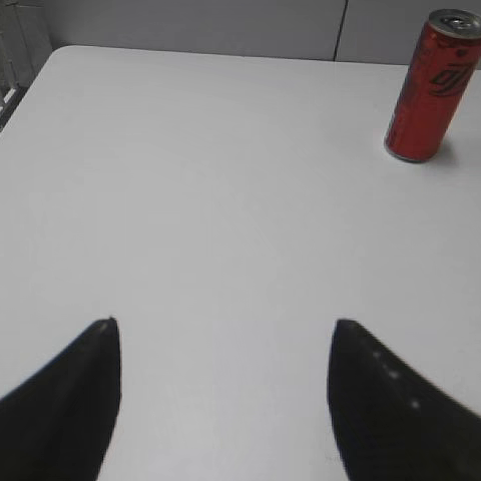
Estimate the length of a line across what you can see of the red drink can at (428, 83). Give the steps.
True span ≈ 5.5 cm
Edge pixels: (406, 74), (461, 96)
Span in pixels = √((461 - 406)² + (96 - 74)²) = 59 px
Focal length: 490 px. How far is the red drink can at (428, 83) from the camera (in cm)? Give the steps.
Depth = focal length × true span / span in pixels = 490 × 5.5 / 59 = 45.7 cm
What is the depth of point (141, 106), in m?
0.60
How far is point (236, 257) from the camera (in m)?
0.45
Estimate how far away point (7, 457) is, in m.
0.07
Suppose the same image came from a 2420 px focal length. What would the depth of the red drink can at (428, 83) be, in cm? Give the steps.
Depth = focal length × true span / span in pixels = 2420 × 5.5 / 59 = 225.6 cm
